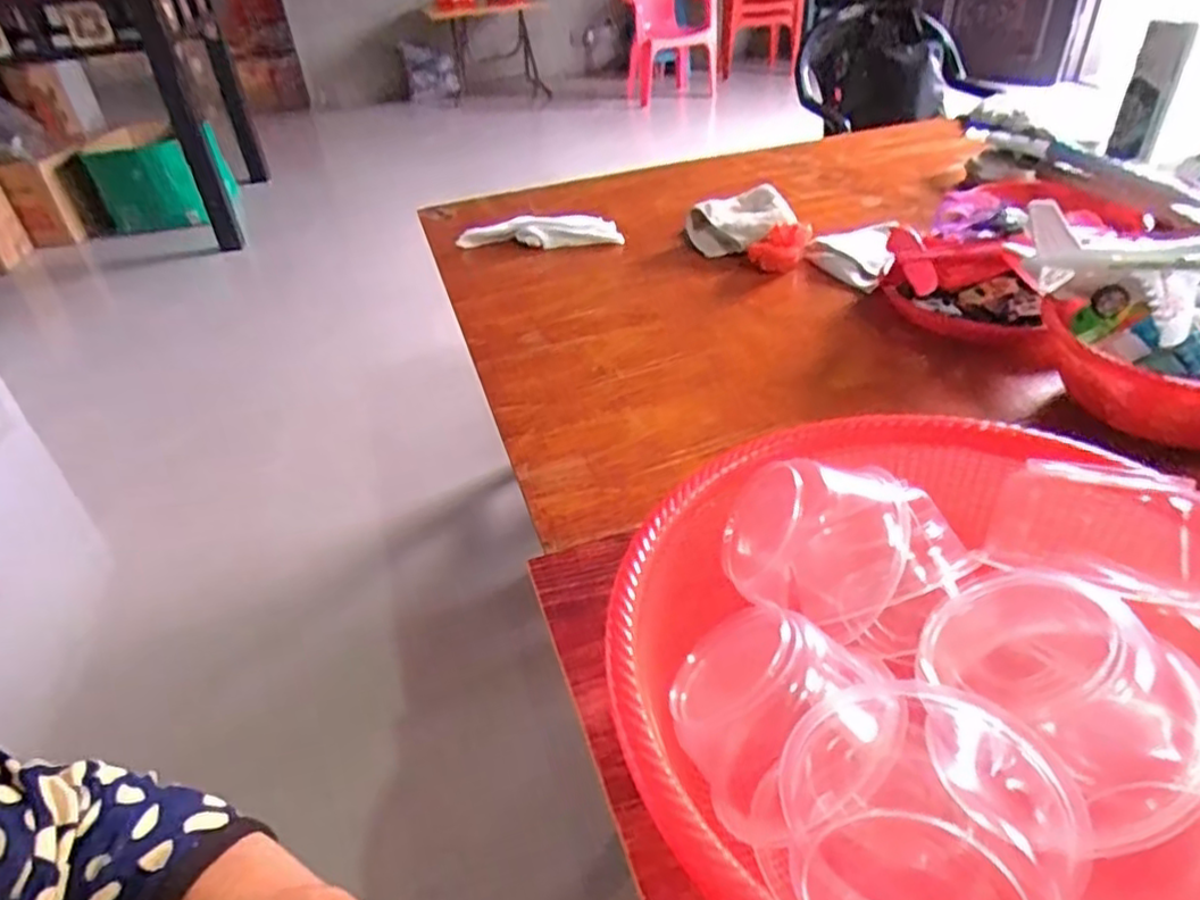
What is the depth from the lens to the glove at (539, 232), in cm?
112.7
